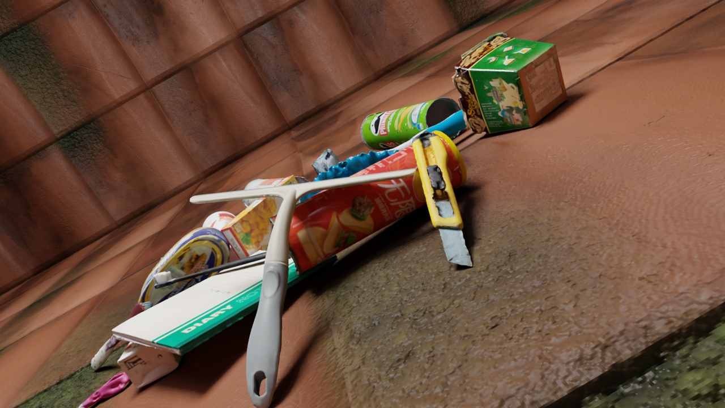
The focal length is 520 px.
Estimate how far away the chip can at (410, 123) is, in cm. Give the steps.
Opposite edges: (360, 131), (460, 108)
Real size across the line of sight ≈ 17.8 cm
Size in the image = √((460 - 360)² + (131 - 108)²) = 103 px
Distance from the camera = focal length × real size / size in the image = 520 × 17.8 / 103 = 89.9 cm
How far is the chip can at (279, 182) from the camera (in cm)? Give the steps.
Opposite edges: (244, 186), (308, 181)
Real size across the line of sight ≈ 11.4 cm
Size in the image = √((308 - 244)² + (186 - 181)²) = 64 px
Distance from the camera = focal length × real size / size in the image = 520 × 11.4 / 64 = 92.6 cm
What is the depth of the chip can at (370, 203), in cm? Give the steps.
Opposite edges: (290, 224), (462, 224)
Real size across the line of sight ≈ 18.9 cm
Size in the image = 462 - 290 = 172 px
Distance from the camera = focal length × real size / size in the image = 520 × 18.9 / 172 = 57.1 cm
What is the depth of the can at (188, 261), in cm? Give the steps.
Opposite edges: (138, 300), (224, 235)
Real size across the line of sight ≈ 14.5 cm
Size in the image = √((224 - 138)² + (300 - 235)²) = 108 px
Distance from the camera = focal length × real size / size in the image = 520 × 14.5 / 108 = 69.8 cm
